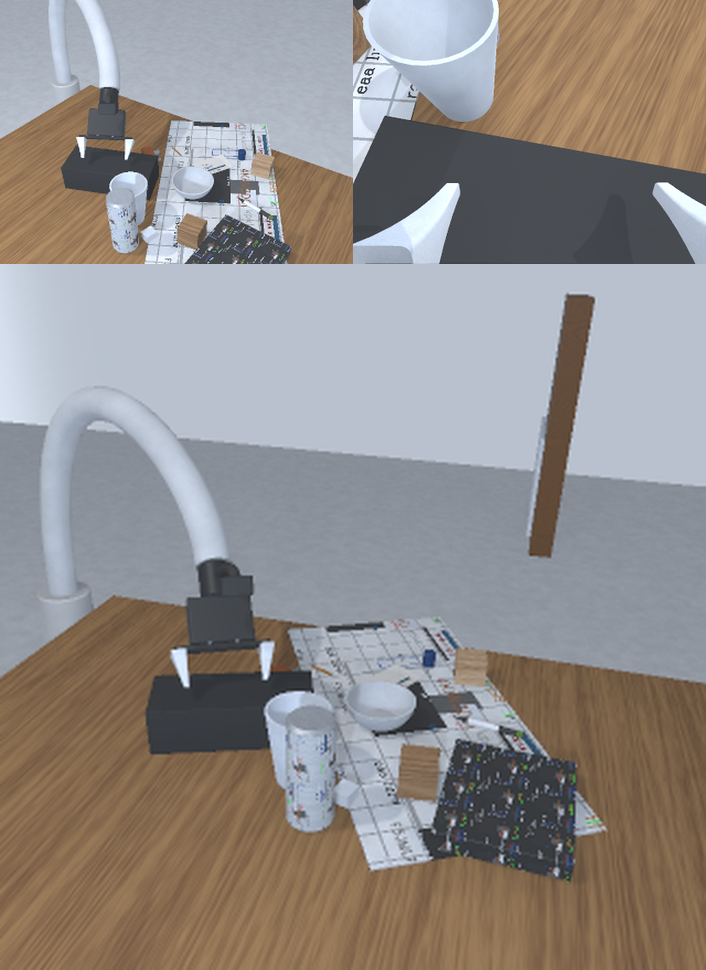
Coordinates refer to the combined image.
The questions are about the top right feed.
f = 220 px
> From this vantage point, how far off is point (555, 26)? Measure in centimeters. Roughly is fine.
26 centimeters
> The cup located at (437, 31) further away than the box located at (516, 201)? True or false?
true
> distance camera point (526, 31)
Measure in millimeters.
251 millimeters
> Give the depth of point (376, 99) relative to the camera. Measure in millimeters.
206 millimeters
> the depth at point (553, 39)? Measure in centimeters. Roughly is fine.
25 centimeters
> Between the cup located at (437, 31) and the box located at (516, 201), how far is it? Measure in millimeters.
144 millimeters
